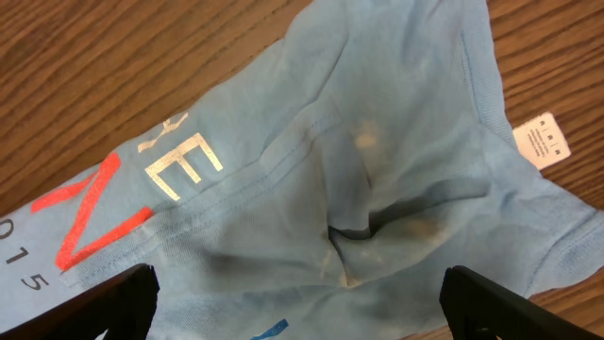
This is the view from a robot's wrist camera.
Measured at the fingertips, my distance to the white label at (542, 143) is 155 mm.
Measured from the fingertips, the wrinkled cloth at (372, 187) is 80 mm away.
